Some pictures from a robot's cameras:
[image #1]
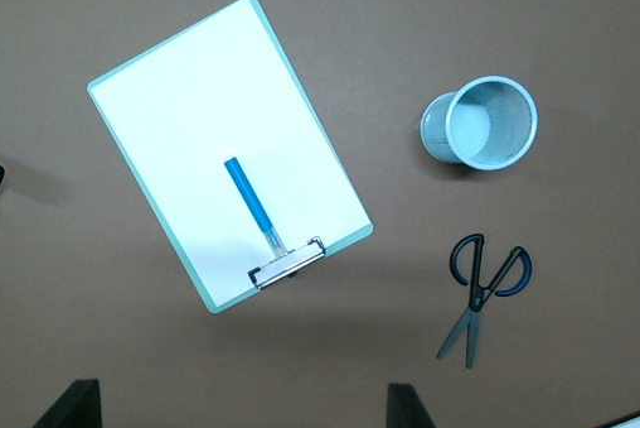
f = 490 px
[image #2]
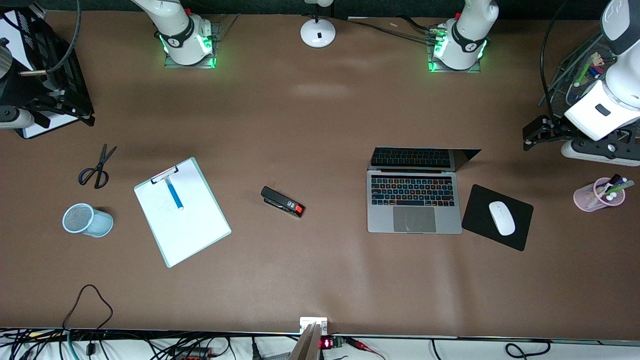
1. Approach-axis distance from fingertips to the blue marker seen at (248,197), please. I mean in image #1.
Around 0.409 metres.
